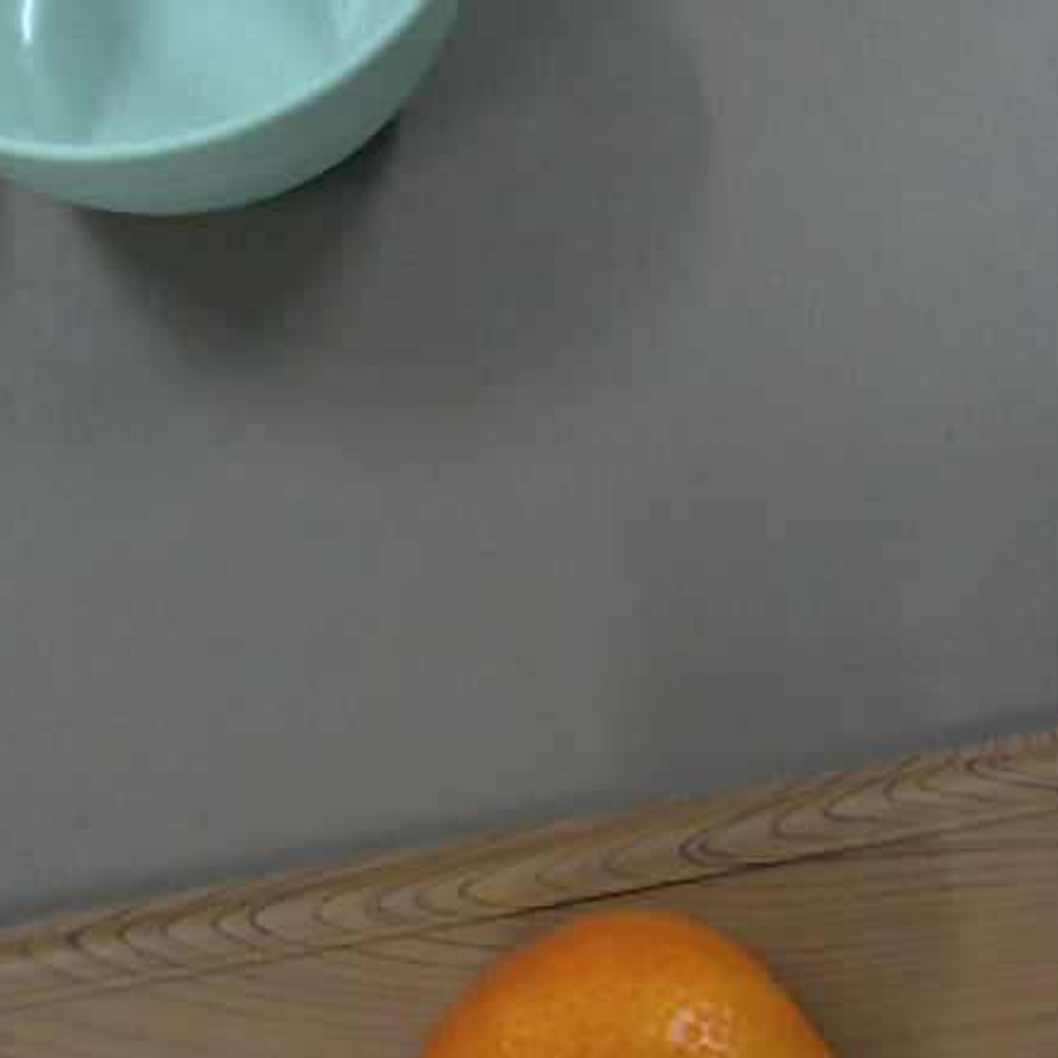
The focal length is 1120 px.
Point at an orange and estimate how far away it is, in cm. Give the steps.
Pixel: (627, 1035)
Edges: (430, 1032), (815, 1032)
Apparent size = 815 - 430 = 385 px
Actual size ~ 5.6 cm
Depth = focal length * actual size / apparent size = 1120 * 5.6 / 385 = 16.3 cm
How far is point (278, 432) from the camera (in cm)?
23.8
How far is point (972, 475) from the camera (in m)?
0.231
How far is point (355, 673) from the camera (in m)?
0.225
